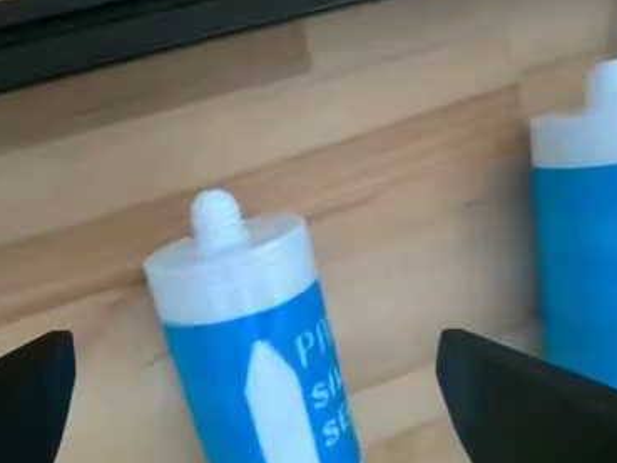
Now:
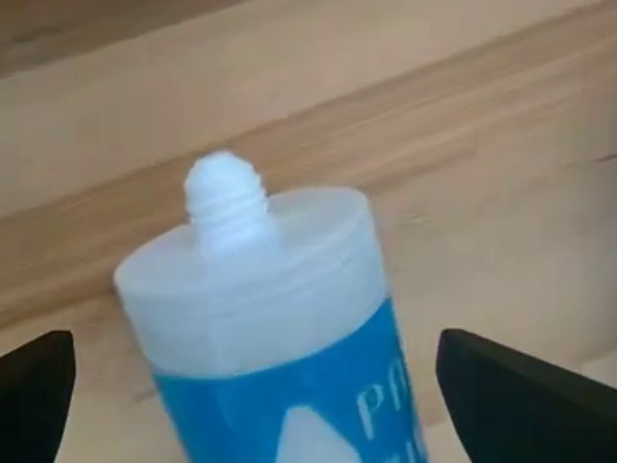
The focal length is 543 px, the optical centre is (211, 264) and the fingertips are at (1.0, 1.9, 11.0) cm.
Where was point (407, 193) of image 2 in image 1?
[332, 223]
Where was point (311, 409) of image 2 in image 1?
[268, 345]
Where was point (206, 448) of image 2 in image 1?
[200, 375]
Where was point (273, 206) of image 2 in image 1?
[246, 223]
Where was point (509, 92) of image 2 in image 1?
[401, 158]
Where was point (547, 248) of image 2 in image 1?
[431, 264]
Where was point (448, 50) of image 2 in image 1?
[361, 129]
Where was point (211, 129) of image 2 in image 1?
[197, 176]
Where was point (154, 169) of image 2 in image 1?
[154, 203]
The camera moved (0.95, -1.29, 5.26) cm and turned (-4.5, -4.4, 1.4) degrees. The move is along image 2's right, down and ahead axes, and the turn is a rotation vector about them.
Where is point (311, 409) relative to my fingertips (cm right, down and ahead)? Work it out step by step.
Match in image 1: (268, 345)
Lens distortion: small
Without the rotation = (268, 345) rotated by (4.5, 4.4, -1.4) degrees = (311, 301)
Parallax in y = 301 − 409 = -108 px
Pixels from centre = 301 − 264 = 37 px
Depth = (focal length × move down − pixels from centre × move ahead) ÷ parallax = (543 × (-1.29) − 37 × 5.26) ÷ (-108) = (-700.47 − 194.62) ÷ (-108) = -895.09 ÷ (-108) = 8.3 cm
Right of the camera = (x − centre x) × depth ÷ focal length = (311 − 211) × 8.3 ÷ 543 = 1.5 cm
Down from the camera = (y − centre y) × depth ÷ focal length = (409 − 264) × 8.3 ÷ 543 = 2.2 cm
From the fingertips = (right, down, depth) − fingertips = (1.5, 2.2, 8.3) − (1.0, 1.9, 11.0) = (0.5, 0.3, -2.7) cm
Would closing now pinch that exact spot? maybe
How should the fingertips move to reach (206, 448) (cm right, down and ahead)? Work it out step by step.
Match in image 1: (200, 375)
Lens distortion: small
Without the rotation = (200, 375) rotated by (4.5, 4.4, -1.4) degrees = (244, 331)
Parallax in y = 331 − 448 = -117 px
Pixels from centre = 331 − 264 = 67 px
Depth = (focal length × move down − pixels from centre × move ahead) ÷ parallax = (543 × (-1.29) − 67 × 5.26) ÷ (-117) = (-700.47 − 352.42) ÷ (-117) = -1052.89 ÷ (-117) = 9.0 cm
Right of the camera = (x − centre x) × depth ÷ focal length = (206 − 211) × 9.0 ÷ 543 = -0.1 cm
Down from the camera = (y − centre y) × depth ÷ focal length = (448 − 264) × 9.0 ÷ 543 = 3.0 cm
From the fingertips = (right, down, depth) − fingertips = (-0.1, 3.0, 9.0) − (1.0, 1.9, 11.0) = (-1.1, 1.1, -2.0) cm
Would closing now pinch that exact spot? yes
